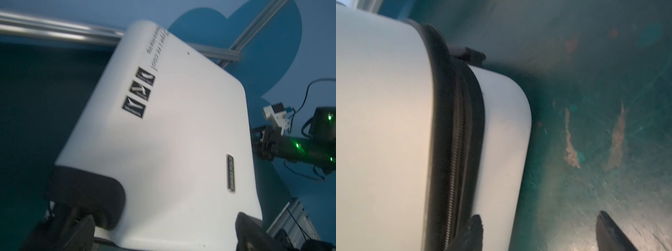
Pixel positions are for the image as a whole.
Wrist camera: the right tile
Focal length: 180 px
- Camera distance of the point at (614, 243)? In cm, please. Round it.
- I'd estimate 7 centimetres.
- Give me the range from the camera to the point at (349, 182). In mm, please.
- I'd say 126 millimetres.
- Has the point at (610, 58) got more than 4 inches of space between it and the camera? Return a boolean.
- True
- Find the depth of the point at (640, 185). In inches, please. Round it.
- 5 inches or so.
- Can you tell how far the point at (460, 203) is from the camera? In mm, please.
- 152 millimetres.
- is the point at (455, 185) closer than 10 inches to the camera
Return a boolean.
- True
